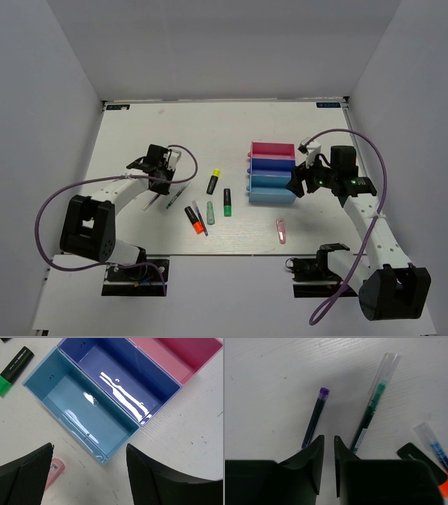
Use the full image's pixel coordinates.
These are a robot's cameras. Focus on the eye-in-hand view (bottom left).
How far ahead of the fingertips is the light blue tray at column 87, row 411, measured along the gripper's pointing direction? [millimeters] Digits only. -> 125
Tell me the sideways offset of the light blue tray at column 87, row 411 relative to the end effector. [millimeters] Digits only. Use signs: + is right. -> -9
